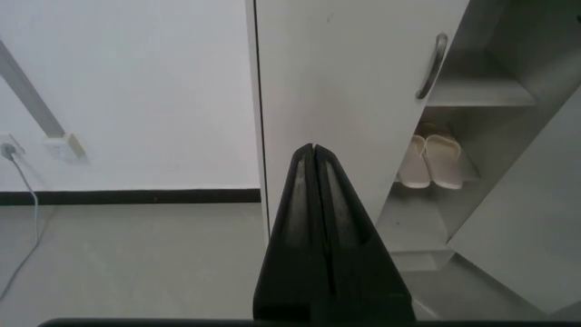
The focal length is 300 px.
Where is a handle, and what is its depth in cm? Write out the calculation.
Location: (434, 70)
Opposite edges: (422, 98), (445, 34)
Span in the image = sqrt((445 - 422)^2 + (98 - 34)^2) = 68 px
Physical span: about 8.4 cm
Depth = focal length * physical span / span in the image = 300 * 8.4 / 68 = 37.1 cm
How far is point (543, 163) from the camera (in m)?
0.498
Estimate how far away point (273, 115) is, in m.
0.405
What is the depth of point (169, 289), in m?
0.801
